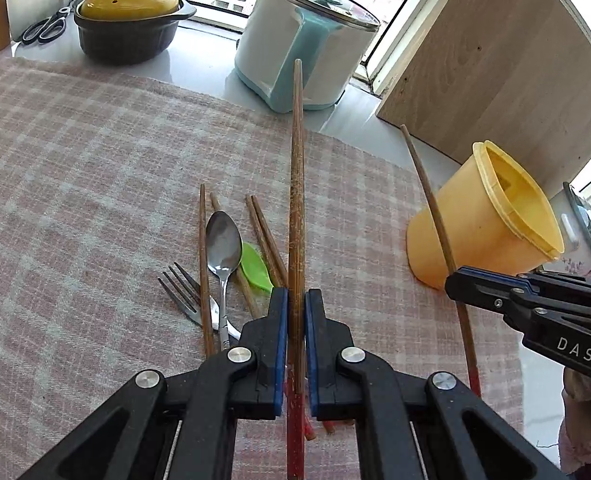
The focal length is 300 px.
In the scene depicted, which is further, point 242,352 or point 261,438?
point 261,438

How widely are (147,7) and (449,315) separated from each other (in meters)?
0.525

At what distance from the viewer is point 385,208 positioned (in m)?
0.343

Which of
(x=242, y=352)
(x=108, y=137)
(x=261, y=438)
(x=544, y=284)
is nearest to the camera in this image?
(x=242, y=352)

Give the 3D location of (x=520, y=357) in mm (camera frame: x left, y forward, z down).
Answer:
(-332, 318, 180)

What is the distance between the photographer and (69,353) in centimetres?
15.2

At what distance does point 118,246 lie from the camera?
0.672 feet

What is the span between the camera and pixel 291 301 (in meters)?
0.118

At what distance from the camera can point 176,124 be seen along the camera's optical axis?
28.4 cm

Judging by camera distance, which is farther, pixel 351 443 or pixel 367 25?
pixel 367 25

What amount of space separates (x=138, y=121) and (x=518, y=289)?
35.9 cm

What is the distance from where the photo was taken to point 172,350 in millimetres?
188

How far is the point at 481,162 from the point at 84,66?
48.3 cm

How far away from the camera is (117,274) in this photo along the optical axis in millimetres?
195

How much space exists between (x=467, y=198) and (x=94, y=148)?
1.172 feet

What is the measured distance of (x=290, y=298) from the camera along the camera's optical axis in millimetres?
120

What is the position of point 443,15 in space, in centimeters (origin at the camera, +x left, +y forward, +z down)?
(-22.5, 30.5, -33.1)

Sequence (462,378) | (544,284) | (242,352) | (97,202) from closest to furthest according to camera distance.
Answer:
1. (242,352)
2. (544,284)
3. (97,202)
4. (462,378)

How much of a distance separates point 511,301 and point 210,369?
0.149 m

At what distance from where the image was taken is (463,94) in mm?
400

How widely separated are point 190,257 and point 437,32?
456 mm

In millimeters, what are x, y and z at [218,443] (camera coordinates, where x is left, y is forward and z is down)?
(16, 50, 43)

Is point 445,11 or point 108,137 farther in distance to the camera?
point 445,11
